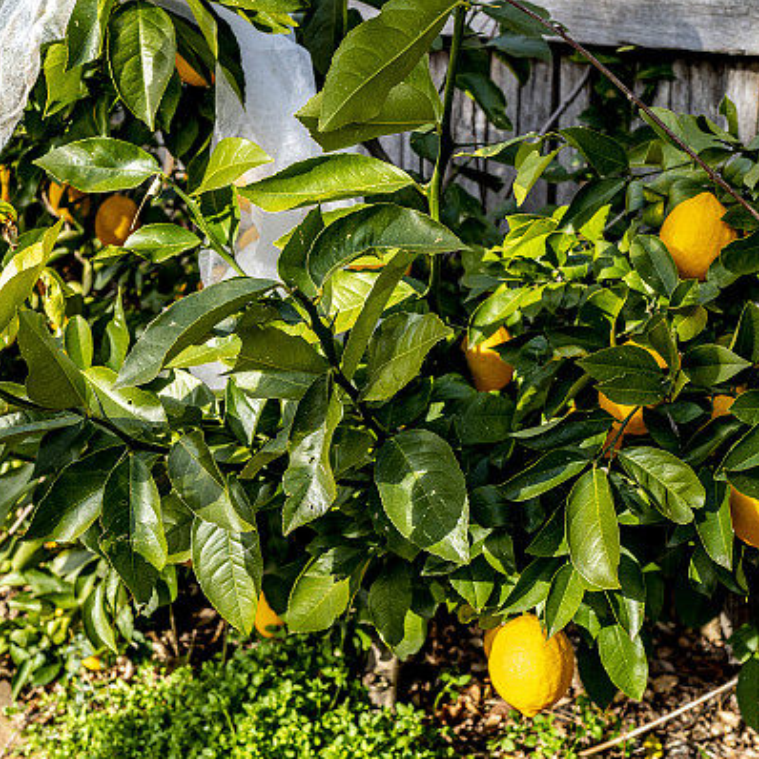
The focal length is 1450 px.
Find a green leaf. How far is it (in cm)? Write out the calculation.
Position in the image: (327, 182)
Opposite edges: (239, 191), (409, 174)
Size in pixels = √((409 − 239)² + (191 − 174)²) = 171 px
Actual size ≈ 11.0 cm
Distance from the camera = focal length × actual size / size in pixels = 1450 × 11.0 / 171 = 93.3 cm
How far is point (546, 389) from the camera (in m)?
1.102
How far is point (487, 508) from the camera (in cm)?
105.1
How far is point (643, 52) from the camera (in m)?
1.538
